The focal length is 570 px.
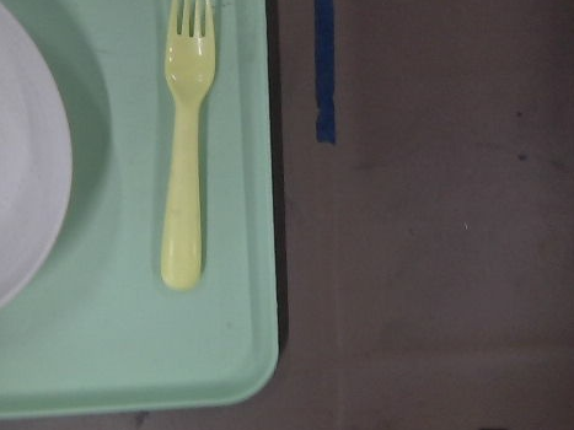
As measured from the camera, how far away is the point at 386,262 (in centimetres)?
33.0

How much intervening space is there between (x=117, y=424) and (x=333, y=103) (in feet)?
0.751

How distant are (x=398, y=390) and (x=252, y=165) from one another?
0.542 feet

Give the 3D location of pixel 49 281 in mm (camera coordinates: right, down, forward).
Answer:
(-134, 38, 314)

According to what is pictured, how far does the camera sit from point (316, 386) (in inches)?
13.52

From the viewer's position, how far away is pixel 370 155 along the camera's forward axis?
316 millimetres

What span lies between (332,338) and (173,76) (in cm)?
17.4

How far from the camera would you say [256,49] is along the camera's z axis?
0.296 metres

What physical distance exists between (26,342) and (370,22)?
26.1 centimetres

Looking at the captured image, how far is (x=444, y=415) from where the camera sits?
355 mm

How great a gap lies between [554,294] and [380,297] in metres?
0.105

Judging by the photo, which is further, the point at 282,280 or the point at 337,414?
the point at 337,414

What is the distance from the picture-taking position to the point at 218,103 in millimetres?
302

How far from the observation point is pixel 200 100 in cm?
29.7

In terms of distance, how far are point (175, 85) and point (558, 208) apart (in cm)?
22.5

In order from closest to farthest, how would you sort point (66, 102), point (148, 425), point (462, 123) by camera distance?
point (66, 102)
point (462, 123)
point (148, 425)

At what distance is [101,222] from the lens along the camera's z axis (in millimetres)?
310

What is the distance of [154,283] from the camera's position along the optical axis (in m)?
0.320

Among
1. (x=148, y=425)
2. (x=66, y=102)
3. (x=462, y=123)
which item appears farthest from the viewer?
(x=148, y=425)

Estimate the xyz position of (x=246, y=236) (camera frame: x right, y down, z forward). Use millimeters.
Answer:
(-23, 12, 319)

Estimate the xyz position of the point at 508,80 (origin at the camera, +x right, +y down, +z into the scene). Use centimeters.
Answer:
(11.9, -7.2, 31.4)

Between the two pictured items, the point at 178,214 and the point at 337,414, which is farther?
the point at 337,414

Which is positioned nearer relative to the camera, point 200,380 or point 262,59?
point 262,59
